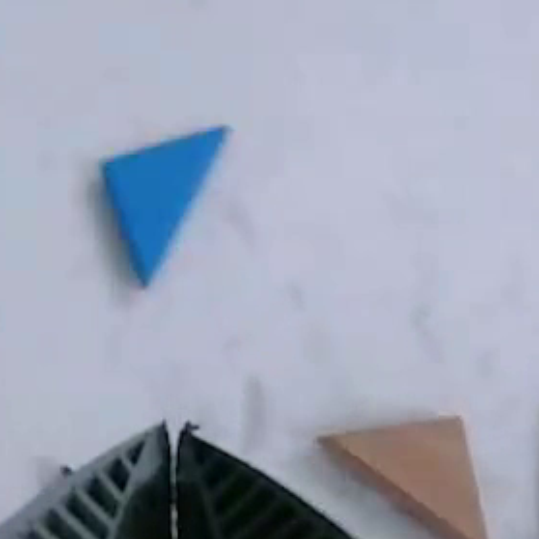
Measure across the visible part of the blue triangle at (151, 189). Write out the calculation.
Physical span: about 2.3 cm
Opposite edges: (101, 163), (188, 209)
Apparent span = sqrt((188 - 101)^2 + (209 - 163)^2) = 98 px
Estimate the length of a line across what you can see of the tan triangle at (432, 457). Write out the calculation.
Physical span: about 2.5 cm
Opposite edges: (398, 506), (461, 418)
Apparent span = sqrt((461 - 398)^2 + (506 - 418)^2) = 108 px
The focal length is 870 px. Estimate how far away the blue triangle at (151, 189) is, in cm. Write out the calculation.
Depth = focal length * physical span / apparent span = 870 * 2.3 / 98 = 20.4 cm
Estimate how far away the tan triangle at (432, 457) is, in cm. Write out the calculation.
Depth = focal length * physical span / apparent span = 870 * 2.5 / 108 = 20.1 cm
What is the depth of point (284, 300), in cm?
21.2
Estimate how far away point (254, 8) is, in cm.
23.5
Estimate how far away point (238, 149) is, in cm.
22.2
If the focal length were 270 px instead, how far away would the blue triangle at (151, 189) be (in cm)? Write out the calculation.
Depth = focal length * physical span / apparent span = 270 * 2.3 / 98 = 6.3 cm
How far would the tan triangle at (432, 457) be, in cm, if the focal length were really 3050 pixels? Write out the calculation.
Depth = focal length * physical span / apparent span = 3050 * 2.5 / 108 = 70.6 cm
